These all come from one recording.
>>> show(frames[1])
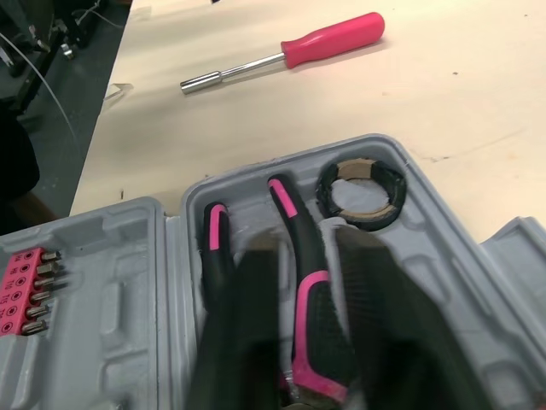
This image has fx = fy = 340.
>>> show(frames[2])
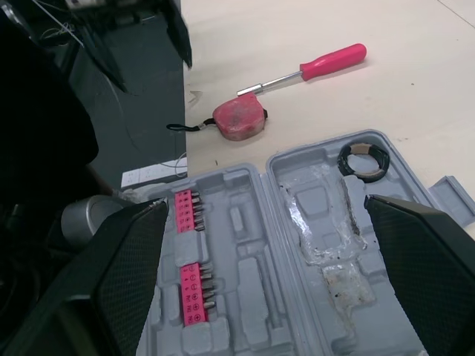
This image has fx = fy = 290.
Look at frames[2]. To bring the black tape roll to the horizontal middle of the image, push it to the left.
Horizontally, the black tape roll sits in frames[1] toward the right.
